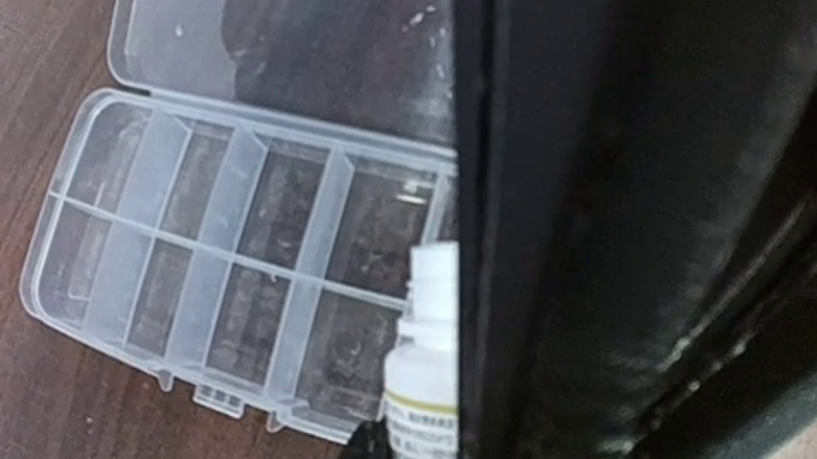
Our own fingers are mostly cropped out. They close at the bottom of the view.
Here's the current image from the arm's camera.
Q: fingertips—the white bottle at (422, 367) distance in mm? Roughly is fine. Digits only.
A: 28
